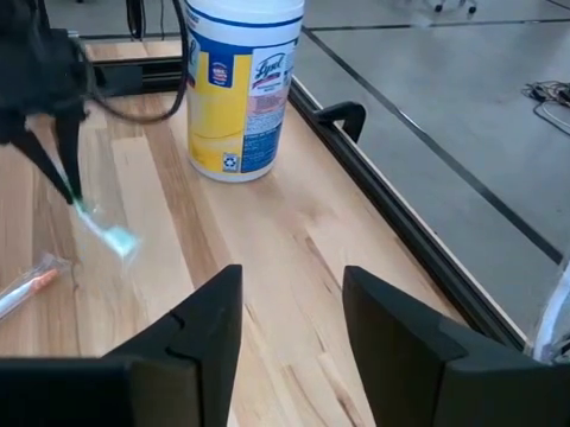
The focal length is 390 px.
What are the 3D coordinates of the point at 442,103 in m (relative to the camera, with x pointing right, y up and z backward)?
(1.005, 0.706, -2.550)

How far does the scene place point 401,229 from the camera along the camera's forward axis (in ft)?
1.39

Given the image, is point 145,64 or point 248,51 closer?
point 248,51

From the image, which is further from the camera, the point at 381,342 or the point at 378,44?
the point at 378,44

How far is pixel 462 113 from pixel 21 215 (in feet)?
8.59

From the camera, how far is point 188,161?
456 millimetres

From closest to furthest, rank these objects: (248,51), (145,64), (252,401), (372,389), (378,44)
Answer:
(372,389) < (252,401) < (248,51) < (145,64) < (378,44)

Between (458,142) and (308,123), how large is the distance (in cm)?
195.3

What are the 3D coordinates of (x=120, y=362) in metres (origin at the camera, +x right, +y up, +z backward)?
(-0.016, -0.014, -0.035)

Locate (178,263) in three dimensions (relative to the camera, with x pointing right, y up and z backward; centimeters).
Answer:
(-10.0, -4.7, -35.4)

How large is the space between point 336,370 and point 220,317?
0.26 meters

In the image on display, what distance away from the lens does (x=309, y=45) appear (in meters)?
2.87

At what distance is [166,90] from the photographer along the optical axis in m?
0.56

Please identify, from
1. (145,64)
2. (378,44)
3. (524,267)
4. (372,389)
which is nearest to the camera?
(372,389)

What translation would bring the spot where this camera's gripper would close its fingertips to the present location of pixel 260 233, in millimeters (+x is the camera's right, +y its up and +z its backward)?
(-28, -1, -287)

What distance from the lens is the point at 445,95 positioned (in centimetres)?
263.7

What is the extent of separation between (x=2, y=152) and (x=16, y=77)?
0.23 m

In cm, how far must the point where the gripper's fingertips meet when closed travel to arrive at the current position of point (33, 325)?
27.8

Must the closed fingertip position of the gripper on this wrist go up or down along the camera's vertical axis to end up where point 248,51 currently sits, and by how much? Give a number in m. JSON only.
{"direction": "up", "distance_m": 0.159}

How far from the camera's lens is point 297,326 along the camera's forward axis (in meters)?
0.33

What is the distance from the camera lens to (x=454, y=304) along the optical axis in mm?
374

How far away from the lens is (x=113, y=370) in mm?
35

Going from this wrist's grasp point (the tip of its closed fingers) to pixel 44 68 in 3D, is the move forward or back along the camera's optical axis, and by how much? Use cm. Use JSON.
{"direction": "forward", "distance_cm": 13.4}

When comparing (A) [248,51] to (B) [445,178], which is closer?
(A) [248,51]

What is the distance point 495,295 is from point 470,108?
1491 mm

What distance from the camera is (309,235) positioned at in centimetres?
40.6

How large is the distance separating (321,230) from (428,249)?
0.11 m
